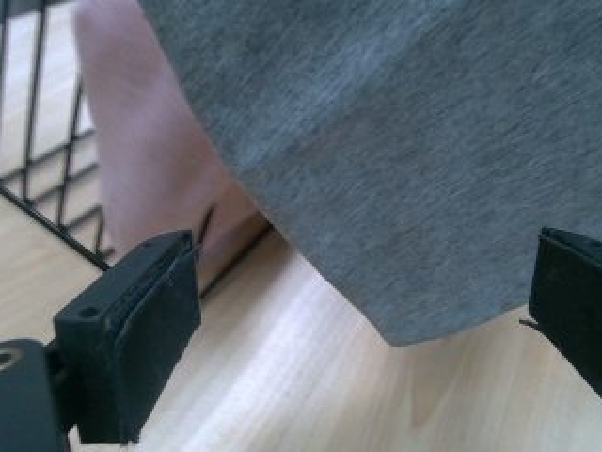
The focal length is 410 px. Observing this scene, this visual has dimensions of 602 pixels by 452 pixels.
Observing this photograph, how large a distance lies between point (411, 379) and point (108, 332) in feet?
0.65

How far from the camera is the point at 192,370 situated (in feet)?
0.70

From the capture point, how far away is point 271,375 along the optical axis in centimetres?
21.8

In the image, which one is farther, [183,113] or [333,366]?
[333,366]

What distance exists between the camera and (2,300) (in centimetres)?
22.5

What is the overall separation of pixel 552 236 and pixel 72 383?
3.83 inches

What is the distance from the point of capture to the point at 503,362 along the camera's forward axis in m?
0.24

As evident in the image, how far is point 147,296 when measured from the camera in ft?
0.24

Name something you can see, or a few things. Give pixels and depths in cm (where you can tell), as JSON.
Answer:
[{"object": "pink cloth", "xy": [142, 151], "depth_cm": 15.8}, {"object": "black wire rack", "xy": [40, 177]}]

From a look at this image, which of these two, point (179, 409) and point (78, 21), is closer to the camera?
point (78, 21)

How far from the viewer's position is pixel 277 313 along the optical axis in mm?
241

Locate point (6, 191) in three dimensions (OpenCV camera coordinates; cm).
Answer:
(-18.6, -2.2, 26.5)

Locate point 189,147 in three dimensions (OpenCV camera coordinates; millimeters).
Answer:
(-42, -30, 156)

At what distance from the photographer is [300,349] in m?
0.23

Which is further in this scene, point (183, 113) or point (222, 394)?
point (222, 394)

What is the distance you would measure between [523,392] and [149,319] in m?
0.23

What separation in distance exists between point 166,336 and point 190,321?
1.2cm

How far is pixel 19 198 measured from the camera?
265mm
